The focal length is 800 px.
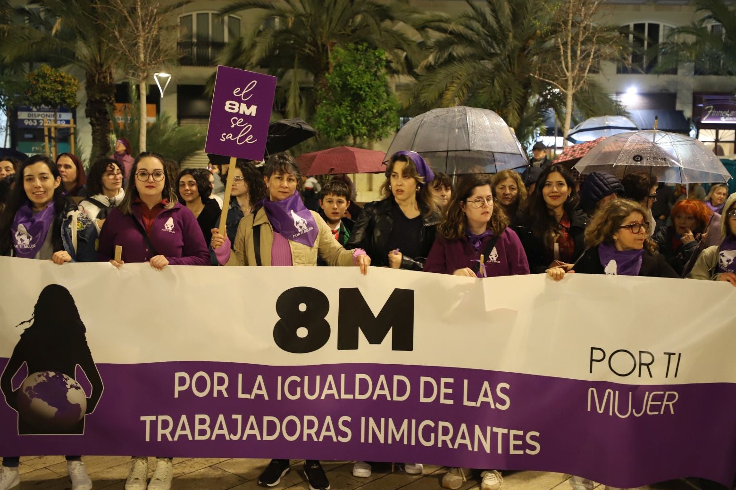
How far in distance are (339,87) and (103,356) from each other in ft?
55.4

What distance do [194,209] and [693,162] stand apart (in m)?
4.34

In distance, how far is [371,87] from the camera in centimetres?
2044

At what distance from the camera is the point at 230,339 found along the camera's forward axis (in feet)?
13.6

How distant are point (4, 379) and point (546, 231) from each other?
11.1 ft

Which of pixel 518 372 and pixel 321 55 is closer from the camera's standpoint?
pixel 518 372

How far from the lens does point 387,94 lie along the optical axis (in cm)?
2181

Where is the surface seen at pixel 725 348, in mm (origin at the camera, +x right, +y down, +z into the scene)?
(1798, 522, 4050)

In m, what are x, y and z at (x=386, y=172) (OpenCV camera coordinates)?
(0.12, -0.47, 5.08)

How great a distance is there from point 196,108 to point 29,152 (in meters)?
7.76

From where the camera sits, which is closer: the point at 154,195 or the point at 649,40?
the point at 154,195

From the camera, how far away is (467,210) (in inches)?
176

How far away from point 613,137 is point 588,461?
4271 millimetres

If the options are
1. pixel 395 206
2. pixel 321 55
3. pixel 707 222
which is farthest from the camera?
pixel 321 55

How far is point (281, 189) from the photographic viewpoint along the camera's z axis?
14.8ft

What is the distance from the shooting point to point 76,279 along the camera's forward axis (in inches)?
162

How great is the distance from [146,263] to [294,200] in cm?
92

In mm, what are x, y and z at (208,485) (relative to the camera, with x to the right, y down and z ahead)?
(-906, 1366, 4516)

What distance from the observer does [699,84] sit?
108ft

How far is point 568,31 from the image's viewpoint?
18.4m

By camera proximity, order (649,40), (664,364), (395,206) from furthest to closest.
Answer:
(649,40) → (395,206) → (664,364)

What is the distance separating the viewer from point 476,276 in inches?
166

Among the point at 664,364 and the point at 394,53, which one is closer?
the point at 664,364
